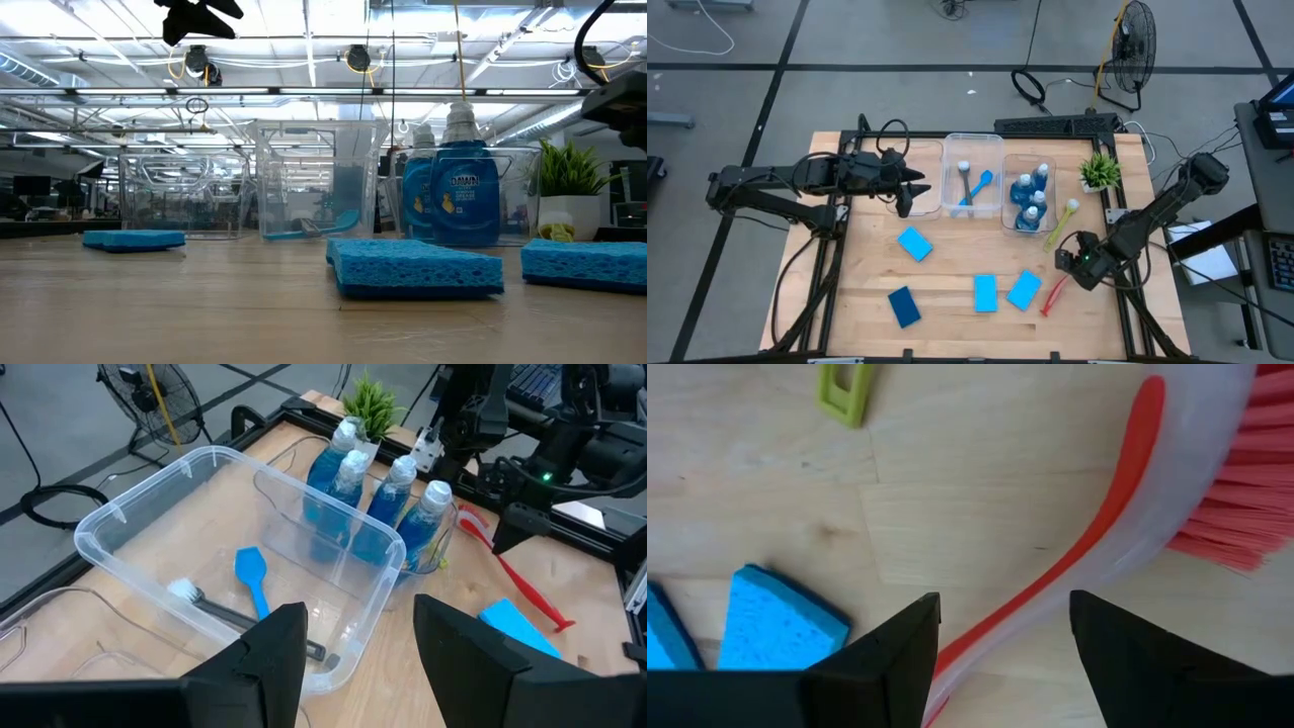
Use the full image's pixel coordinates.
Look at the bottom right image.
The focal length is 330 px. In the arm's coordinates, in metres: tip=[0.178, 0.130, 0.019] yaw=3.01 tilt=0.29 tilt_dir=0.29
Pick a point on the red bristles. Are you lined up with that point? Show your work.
Red bristles: pixel (1240, 506)
Where the gripper would land: (1016, 563)
Error right in the picture ≈ 0.065 m
Error up in the picture ≈ 0.034 m
Picture right, in the arm's axes = (cos(yaw), sin(yaw)) = (cos(3.01), sin(3.01)) = (-0.991, 0.131)
Picture up, in the arm's axes = (-sin(yaw), cos(yaw)) = (-0.131, -0.991)
Move = error right × picture right + error up × picture up = 0.065 × (-0.991, 0.131) + 0.034 × (-0.131, -0.991) = (-0.069, -0.025) m
Goal = tip + move = (0.178, 0.130) + (-0.069, -0.025) = (0.109, 0.105) m
Distance to move = √((-0.069)² + (-0.025)²) = 0.073 m
Lined up (within 0.02 m)? 0.073 ≥ 0.02, so no
